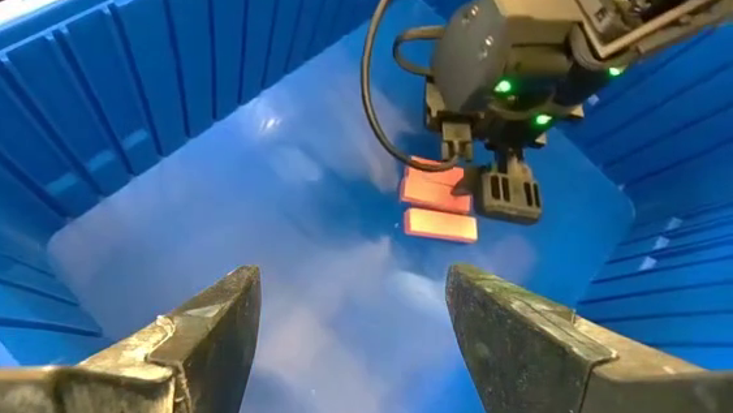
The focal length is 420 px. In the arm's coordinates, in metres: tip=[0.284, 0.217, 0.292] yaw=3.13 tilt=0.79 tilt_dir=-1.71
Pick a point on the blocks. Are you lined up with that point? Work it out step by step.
Blocks: pixel (438, 207)
Where the gripper would land if lowered vertically: (298, 361)
Offset right in the image ≈ 0.109 m
Offset up in the image ≈ 0.117 m
Image right, in the arm's axes = (cos(yaw), sin(yaw)) = (cos(3.13), sin(3.13)) = (-1.000, 0.012)
Image up, in the arm's axes = (-sin(yaw), cos(yaw)) = (-0.012, -1.000)
Move = offset right · image right + offset up · image up = 0.109 · (-1.000, 0.012) + 0.117 · (-0.012, -1.000) = (-0.110, -0.116) m
Target = tip + move = (0.284, 0.217) + (-0.110, -0.116) = (0.174, 0.101) m
Distance to move = √((-0.110)² + (-0.116)²) = 0.160 m
Lined up (within 0.02 m)? 0.160 ≥ 0.02, so no
